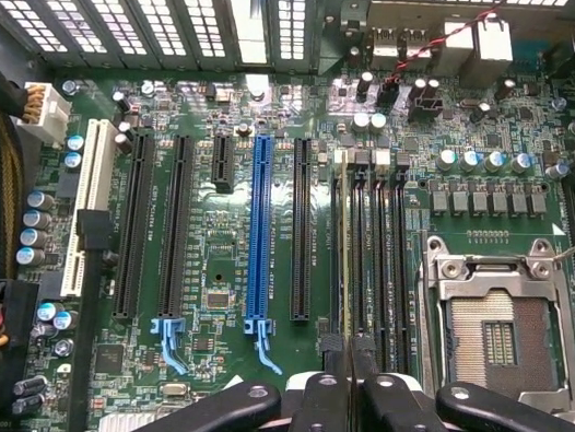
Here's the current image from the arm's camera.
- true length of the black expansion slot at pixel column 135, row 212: 9.0 centimeters.
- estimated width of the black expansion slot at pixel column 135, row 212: 1.3 centimeters.
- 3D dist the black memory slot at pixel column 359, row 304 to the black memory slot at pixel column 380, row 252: 2.8 centimeters.
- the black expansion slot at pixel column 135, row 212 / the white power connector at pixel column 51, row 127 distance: 5.8 centimeters.
